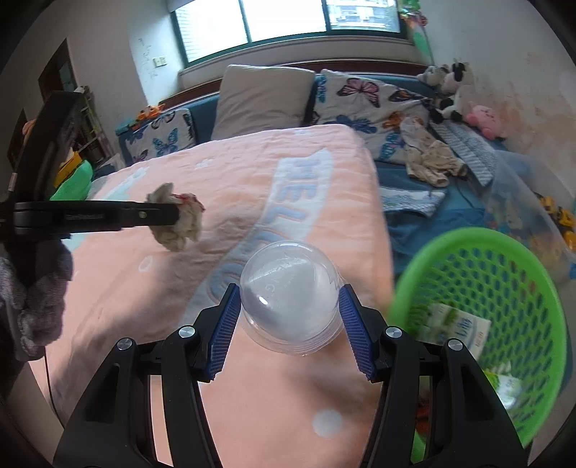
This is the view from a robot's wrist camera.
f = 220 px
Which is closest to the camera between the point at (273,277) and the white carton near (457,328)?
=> the point at (273,277)
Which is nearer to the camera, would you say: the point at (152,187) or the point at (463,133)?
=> the point at (152,187)
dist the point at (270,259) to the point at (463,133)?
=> 1058 mm
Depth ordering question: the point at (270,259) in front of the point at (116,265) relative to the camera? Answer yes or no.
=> yes
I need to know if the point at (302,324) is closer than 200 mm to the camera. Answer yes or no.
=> yes
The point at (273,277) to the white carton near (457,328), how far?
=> 280 mm
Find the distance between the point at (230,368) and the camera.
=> 157 mm
